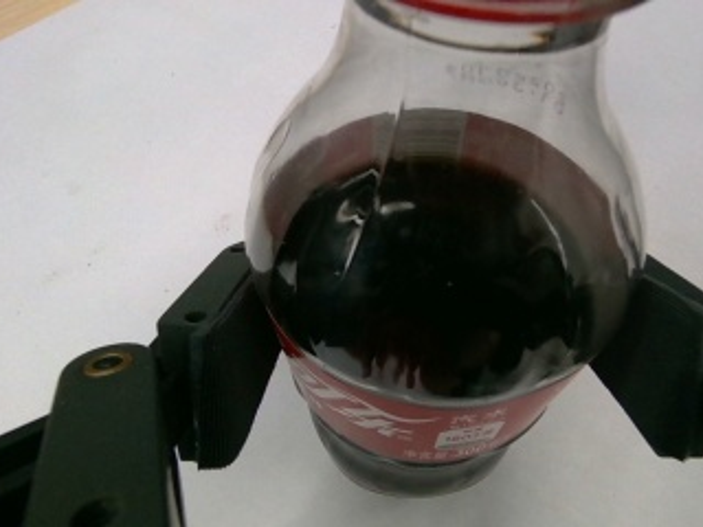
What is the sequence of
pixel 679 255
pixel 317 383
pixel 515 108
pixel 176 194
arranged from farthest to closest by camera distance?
1. pixel 176 194
2. pixel 679 255
3. pixel 317 383
4. pixel 515 108

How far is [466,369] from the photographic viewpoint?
0.070 m

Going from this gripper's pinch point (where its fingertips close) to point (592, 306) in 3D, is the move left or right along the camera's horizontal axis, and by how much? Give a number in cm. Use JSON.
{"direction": "right", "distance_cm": 1.8}

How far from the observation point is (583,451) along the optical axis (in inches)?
6.72

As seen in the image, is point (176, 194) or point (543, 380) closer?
point (543, 380)

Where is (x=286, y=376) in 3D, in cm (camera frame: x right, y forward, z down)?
(-2.5, 19.4, 4.5)

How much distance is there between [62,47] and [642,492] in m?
0.384

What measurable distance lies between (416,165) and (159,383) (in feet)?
0.153

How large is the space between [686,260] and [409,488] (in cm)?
17.2

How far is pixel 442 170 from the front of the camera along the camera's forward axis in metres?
0.066

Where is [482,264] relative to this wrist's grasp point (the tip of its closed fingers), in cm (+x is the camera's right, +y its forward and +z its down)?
(-0.2, -4.5, -0.7)

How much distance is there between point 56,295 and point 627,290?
0.226 meters

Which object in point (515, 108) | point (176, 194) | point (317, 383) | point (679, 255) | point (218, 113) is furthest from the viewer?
point (218, 113)

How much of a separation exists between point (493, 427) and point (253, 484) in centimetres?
12.2

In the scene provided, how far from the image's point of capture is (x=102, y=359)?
7.3cm

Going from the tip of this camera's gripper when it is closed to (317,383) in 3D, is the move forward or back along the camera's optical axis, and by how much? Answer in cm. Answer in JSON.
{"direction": "back", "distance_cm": 2.9}

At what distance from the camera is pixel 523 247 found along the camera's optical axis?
0.067 m

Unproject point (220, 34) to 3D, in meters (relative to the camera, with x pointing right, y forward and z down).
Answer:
(-0.082, 0.310, -0.146)

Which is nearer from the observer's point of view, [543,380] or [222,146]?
[543,380]

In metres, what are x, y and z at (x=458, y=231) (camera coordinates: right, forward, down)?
(0.015, 0.066, -0.004)

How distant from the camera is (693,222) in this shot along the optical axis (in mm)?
218

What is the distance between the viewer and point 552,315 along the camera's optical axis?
0.070m

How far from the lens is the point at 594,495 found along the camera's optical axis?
0.534 feet

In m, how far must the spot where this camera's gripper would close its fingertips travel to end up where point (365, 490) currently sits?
0.095

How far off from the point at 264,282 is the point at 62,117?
0.256m

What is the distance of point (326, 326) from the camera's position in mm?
73

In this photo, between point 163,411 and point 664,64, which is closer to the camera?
point 163,411
